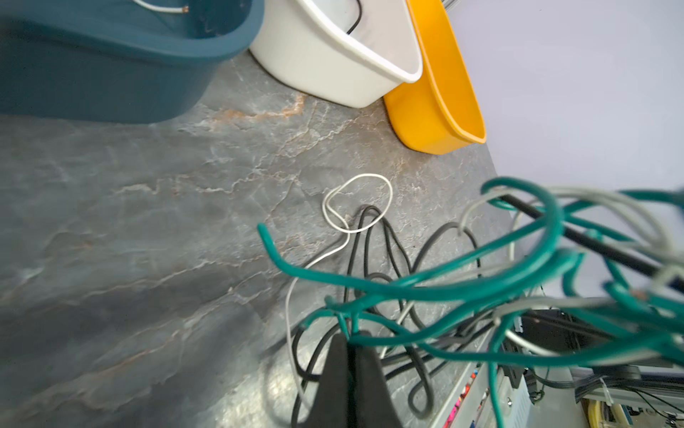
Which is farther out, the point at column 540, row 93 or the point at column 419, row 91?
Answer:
the point at column 540, row 93
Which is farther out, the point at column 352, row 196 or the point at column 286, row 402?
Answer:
the point at column 352, row 196
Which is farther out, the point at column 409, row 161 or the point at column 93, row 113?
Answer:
the point at column 409, row 161
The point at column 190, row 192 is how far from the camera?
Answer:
~12.6 centimeters
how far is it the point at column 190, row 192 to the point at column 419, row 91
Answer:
~22.7 centimeters
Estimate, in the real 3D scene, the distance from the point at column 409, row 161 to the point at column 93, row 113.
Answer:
~27.3 centimeters
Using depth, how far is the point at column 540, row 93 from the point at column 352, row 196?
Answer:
~64.5 centimeters
